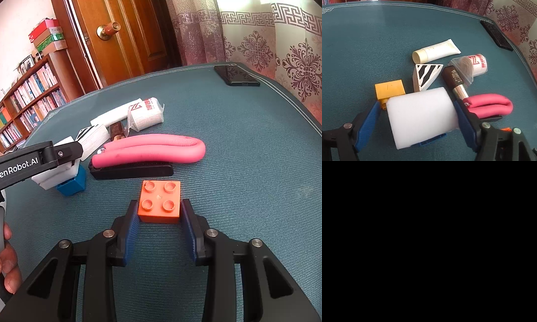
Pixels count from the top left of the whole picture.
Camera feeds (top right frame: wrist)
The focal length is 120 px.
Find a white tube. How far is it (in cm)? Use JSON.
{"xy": [436, 51], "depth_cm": 19.9}
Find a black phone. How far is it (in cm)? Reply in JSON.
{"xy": [495, 35], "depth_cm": 33.2}
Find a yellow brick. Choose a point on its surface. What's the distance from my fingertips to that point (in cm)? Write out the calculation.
Where the fingertips would meet: at (416, 100), depth ≈ 13.1 cm
Yellow brick: at (390, 90), depth ≈ 12.8 cm
Forward = object depth - fingertip depth = 12.8 - 13.1 = -0.3 cm
Right of the fingertips ≈ -2.9 cm
Down from the fingertips ≈ -1.2 cm
Straight-line distance = √(forward² + right² + down²) = √((-0.3)² + (-2.9)² + (-1.2)²) = 3.2 cm
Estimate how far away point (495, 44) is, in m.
0.31
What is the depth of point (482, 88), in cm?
18.8
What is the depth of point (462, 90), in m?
0.16
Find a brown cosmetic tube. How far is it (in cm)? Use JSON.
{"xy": [454, 80], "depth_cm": 16.7}
